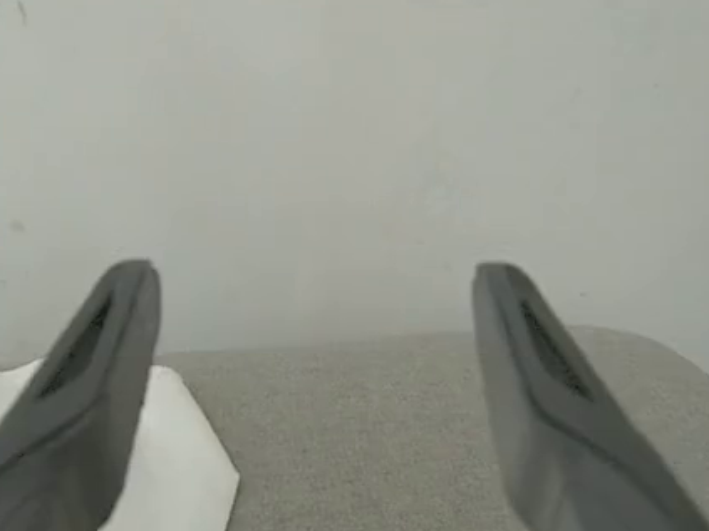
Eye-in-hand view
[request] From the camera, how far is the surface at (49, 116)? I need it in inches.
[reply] 21.5 inches
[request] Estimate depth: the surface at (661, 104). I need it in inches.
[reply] 24.2 inches
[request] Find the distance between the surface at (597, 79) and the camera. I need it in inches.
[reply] 23.5 inches
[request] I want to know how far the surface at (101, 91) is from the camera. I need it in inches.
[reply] 21.4 inches
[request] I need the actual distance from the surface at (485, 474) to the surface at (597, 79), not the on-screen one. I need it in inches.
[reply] 12.5 inches
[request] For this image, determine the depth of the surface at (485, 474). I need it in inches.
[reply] 16.4 inches
